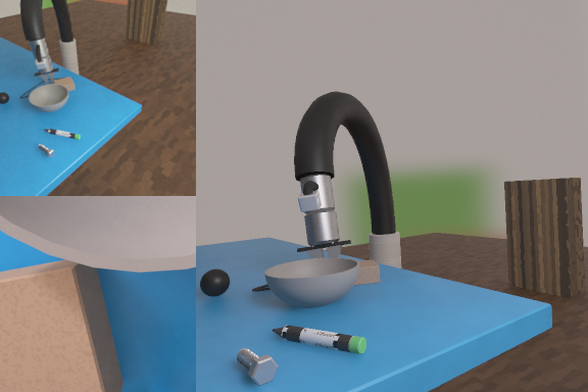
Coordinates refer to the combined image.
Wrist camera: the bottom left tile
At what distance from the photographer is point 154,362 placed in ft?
0.42

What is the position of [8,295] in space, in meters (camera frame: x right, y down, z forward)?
(-0.028, 0.001, 0.105)

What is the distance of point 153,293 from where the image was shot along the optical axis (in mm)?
122

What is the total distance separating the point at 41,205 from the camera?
3.61 inches

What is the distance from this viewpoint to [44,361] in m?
0.11

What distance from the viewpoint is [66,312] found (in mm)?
103

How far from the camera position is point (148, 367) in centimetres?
13.0

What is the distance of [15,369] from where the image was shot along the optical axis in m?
0.11

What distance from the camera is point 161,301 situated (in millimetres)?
122

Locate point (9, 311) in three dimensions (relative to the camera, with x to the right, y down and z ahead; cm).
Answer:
(-2.8, 0.5, 10.7)

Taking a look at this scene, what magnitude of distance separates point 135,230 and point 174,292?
1.53 inches

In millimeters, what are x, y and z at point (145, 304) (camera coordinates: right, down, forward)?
(18, 4, 124)

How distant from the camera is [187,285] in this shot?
0.12 m
